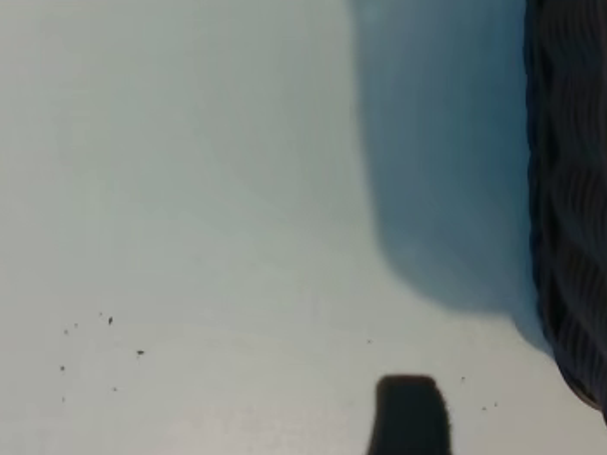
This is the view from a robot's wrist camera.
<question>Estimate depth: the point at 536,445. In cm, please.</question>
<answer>33 cm</answer>
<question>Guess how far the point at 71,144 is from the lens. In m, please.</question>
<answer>0.28 m</answer>
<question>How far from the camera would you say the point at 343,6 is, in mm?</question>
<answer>282 mm</answer>
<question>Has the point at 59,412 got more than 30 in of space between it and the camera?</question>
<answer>No</answer>
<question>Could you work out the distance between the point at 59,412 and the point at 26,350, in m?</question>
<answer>0.02 m</answer>
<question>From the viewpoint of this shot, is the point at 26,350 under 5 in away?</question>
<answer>No</answer>
